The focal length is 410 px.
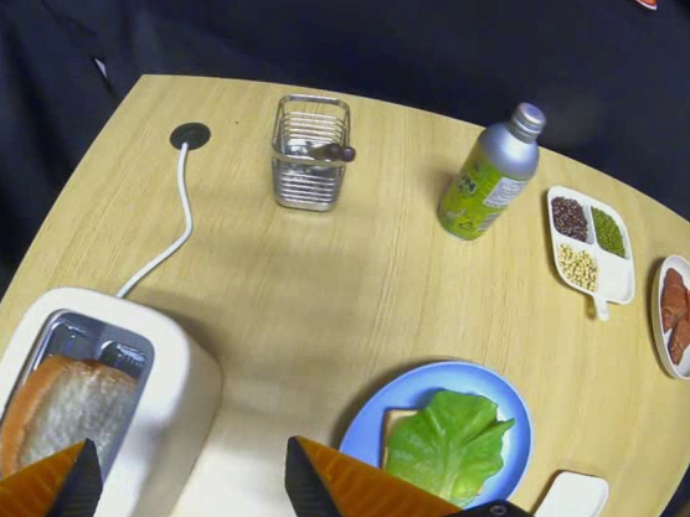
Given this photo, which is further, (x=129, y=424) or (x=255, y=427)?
(x=255, y=427)

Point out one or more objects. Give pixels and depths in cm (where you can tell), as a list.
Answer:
- blue plate (493, 393): 36.6 cm
- metal bottle (490, 172): 36.0 cm
- table (329, 303): 41.0 cm
- white toaster (166, 417): 19.1 cm
- wire basket (312, 153)

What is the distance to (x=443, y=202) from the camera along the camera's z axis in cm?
46.1

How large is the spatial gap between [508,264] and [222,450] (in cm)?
38.4

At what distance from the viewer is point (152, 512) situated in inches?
8.05

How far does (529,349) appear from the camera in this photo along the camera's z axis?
16.34 inches

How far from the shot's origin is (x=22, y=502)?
0.210ft

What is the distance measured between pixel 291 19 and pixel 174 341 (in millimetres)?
621

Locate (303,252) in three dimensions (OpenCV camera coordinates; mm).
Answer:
(-44, -8, 434)

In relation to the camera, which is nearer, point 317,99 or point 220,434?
point 220,434

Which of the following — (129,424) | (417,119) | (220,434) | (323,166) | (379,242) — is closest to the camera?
(129,424)

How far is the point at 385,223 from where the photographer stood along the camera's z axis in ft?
1.528

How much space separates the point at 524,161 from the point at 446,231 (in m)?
0.155

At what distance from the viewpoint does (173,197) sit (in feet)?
1.469

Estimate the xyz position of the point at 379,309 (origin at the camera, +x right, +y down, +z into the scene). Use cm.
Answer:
(3.6, 5.8, 41.4)

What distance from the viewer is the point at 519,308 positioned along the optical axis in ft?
1.433

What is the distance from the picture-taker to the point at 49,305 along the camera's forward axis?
0.209 metres

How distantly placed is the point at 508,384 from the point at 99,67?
3.037 feet
